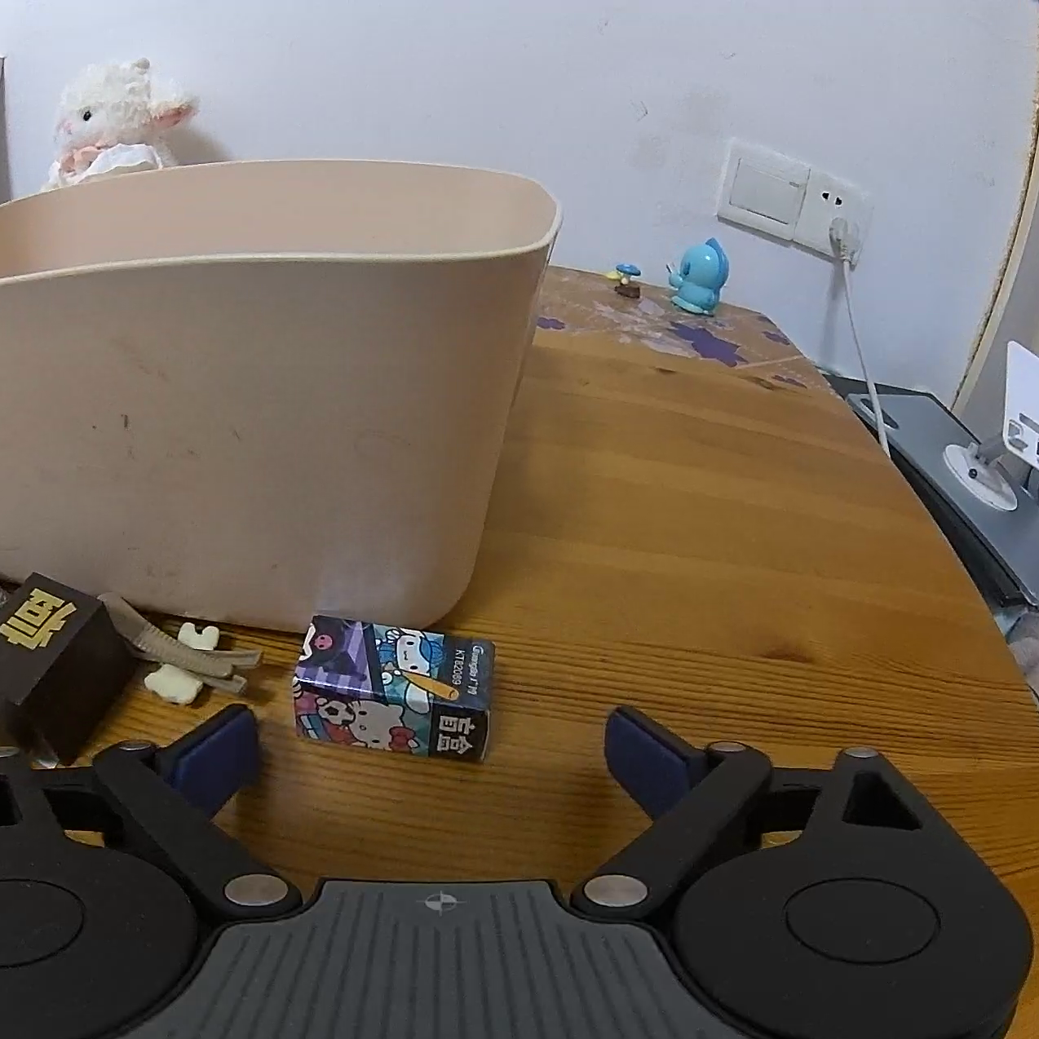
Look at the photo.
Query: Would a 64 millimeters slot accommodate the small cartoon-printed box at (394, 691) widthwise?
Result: yes
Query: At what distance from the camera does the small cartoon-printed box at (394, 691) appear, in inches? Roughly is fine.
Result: 6
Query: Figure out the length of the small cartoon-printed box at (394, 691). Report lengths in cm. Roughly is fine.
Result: 5
